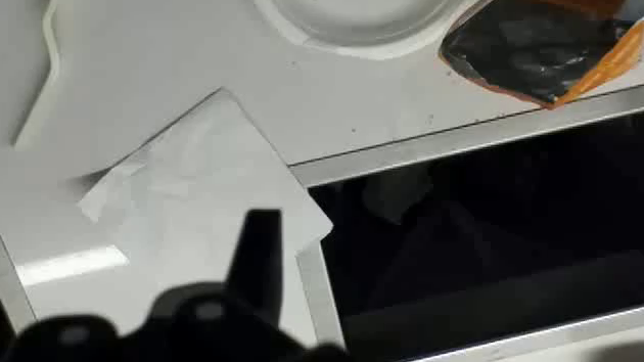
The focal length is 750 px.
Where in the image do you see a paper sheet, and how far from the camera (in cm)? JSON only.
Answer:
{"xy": [201, 181], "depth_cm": 48.8}

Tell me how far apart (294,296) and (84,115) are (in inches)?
7.33

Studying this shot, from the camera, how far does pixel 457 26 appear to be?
15.43 inches

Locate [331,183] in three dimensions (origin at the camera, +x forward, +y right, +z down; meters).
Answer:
(0.496, 0.006, 0.002)

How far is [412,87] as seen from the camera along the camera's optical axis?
47.5cm

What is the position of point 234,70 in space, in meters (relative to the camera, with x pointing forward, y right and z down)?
(0.463, -0.054, -0.069)

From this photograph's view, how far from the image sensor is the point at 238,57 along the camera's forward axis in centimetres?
46.0

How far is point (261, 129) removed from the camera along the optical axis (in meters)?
0.478

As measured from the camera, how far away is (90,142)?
1.556 feet

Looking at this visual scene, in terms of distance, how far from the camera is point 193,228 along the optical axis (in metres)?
0.501

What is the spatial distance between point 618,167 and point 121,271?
1.137 feet

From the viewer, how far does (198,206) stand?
49.4 cm

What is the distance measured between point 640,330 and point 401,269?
190 millimetres

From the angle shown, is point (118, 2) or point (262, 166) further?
point (262, 166)

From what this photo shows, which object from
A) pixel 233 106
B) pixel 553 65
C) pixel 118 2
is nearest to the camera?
pixel 553 65

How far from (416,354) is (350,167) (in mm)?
159

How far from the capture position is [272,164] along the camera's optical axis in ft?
1.598

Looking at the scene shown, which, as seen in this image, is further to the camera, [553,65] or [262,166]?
[262,166]
